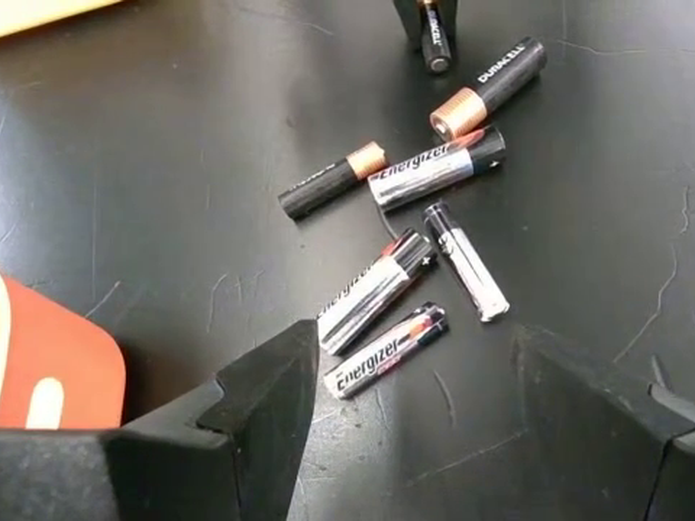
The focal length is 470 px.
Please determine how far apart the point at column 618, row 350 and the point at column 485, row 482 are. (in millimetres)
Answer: 57 mm
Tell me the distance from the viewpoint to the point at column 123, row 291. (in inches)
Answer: 7.7 in
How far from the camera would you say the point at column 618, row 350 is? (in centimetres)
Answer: 13.9 cm
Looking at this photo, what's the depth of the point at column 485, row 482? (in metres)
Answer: 0.135 m
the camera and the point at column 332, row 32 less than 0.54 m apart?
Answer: Yep
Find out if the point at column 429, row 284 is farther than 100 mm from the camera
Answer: Yep
